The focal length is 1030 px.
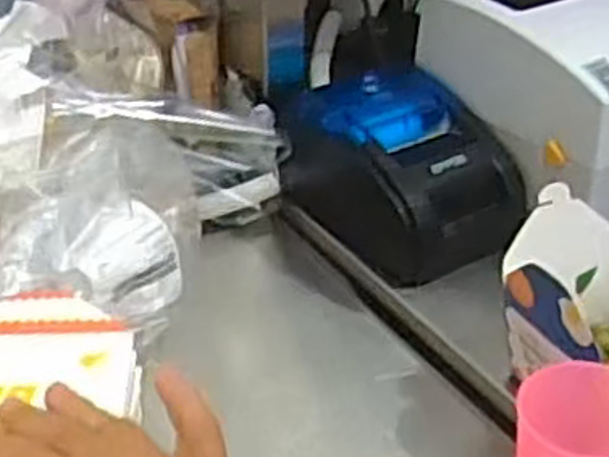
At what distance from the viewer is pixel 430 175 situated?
31.24 inches

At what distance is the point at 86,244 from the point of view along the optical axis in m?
0.652

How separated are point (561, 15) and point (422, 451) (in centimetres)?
36.7

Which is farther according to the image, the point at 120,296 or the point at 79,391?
the point at 120,296

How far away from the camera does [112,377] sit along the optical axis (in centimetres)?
52.1

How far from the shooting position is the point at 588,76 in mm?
759

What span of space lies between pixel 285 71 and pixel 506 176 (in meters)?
0.208

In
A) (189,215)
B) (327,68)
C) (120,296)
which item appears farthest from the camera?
(327,68)

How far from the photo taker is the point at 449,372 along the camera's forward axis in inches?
29.45

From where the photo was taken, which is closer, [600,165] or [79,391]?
[79,391]

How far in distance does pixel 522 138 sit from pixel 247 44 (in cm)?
25.3

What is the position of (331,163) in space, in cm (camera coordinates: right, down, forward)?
(2.2, -5.2, 82.9)

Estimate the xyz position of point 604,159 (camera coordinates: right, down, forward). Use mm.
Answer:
(229, -53, 769)

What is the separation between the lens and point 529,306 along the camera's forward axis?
635mm

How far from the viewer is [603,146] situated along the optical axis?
763 millimetres

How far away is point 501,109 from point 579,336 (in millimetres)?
276

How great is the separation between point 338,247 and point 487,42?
0.204 m

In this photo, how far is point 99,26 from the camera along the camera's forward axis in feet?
3.005

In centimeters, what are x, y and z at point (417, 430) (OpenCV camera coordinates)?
(9.0, 16.0, 81.3)

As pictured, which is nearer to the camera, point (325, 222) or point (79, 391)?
point (79, 391)

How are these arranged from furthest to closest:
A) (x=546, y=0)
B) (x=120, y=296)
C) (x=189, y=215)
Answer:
(x=546, y=0) → (x=189, y=215) → (x=120, y=296)

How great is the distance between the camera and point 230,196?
881 mm

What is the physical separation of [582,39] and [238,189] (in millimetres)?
310
